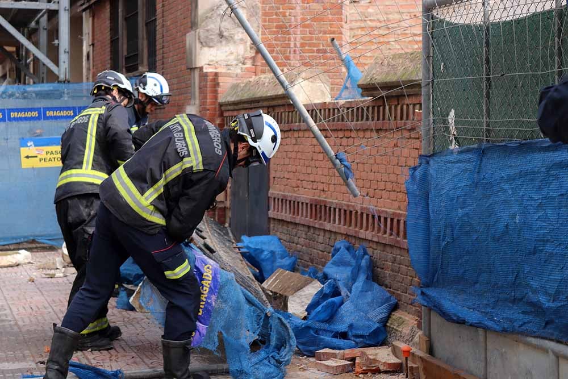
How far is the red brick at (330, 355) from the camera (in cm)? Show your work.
Endpoints: (314, 355), (343, 353)
Actual span ≈ 22.0 cm
Apparent span = sqrt((343 - 314)^2 + (355 - 353)^2) = 29 px
Focal length ≈ 820 px
Distance = focal length * actual span / apparent span = 820 * 22.0 / 29 = 622.1 cm
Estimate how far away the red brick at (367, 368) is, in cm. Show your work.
Endpoints: (354, 370), (380, 370)
Actual span ≈ 19.5 cm
Apparent span = 380 - 354 = 26 px
Distance = focal length * actual span / apparent span = 820 * 19.5 / 26 = 615.0 cm
